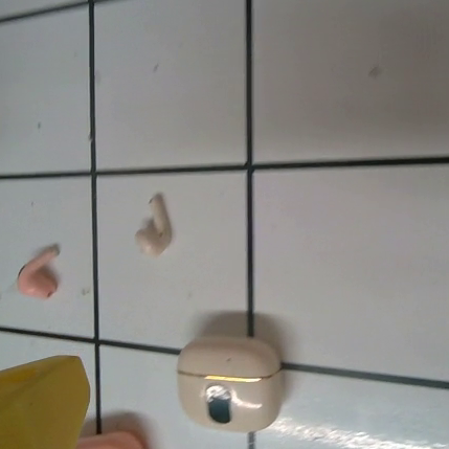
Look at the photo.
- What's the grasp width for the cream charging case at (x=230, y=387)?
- around 5 centimetres
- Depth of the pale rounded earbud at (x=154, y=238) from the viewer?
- around 23 centimetres
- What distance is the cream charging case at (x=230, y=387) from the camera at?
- around 19 centimetres
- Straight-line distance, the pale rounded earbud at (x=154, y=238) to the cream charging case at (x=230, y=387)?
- around 9 centimetres
